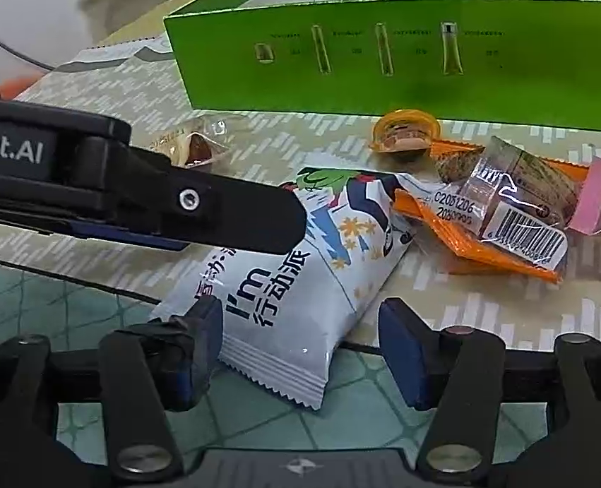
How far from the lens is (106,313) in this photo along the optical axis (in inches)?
8.42

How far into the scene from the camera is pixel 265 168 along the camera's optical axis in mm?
273

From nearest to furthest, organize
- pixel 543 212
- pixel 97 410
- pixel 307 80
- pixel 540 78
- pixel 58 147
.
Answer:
pixel 58 147 → pixel 543 212 → pixel 97 410 → pixel 540 78 → pixel 307 80

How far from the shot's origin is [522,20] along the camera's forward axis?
0.21 meters

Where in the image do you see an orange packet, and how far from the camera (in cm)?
(484,227), 16.0 cm

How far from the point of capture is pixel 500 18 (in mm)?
217

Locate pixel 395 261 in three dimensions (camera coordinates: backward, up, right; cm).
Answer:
(-19.0, -0.7, 3.4)

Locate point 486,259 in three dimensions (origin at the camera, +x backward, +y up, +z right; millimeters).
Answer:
(-159, -6, 58)

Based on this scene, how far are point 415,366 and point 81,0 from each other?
762 mm

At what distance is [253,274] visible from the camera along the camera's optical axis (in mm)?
177

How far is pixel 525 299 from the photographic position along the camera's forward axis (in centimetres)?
17.2

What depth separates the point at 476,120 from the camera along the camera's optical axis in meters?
0.26

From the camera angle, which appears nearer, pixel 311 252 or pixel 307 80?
pixel 311 252

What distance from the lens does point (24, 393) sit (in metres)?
0.07

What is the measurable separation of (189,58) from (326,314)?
226 mm

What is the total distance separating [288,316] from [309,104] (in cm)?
17.3

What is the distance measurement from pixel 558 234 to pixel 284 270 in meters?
0.09

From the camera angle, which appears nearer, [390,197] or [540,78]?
[390,197]
